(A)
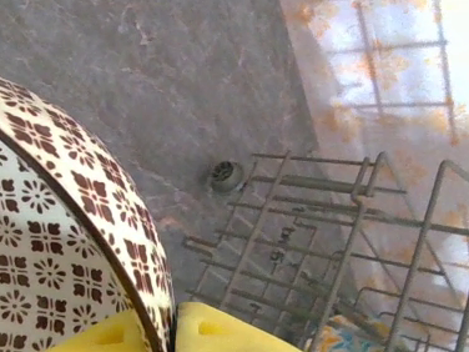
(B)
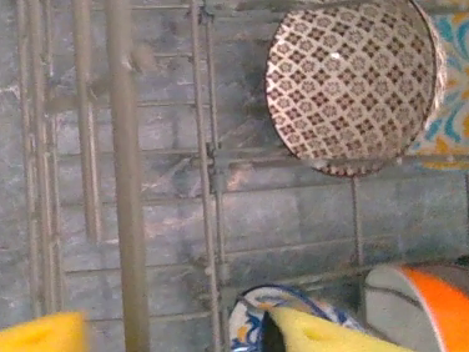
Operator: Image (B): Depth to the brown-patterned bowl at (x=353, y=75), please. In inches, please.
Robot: 12.5
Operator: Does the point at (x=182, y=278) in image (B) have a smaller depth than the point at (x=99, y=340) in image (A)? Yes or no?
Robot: no
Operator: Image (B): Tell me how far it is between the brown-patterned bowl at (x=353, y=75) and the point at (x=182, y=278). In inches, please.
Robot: 7.0
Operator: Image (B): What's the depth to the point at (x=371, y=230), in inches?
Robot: 16.5
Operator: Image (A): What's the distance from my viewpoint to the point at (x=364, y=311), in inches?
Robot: 32.6
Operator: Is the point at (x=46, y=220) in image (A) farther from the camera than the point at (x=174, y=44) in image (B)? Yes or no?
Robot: no
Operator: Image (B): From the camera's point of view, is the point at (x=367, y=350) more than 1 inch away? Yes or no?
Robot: yes
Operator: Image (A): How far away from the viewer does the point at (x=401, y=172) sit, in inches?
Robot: 25.1
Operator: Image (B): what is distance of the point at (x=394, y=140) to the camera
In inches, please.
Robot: 11.5
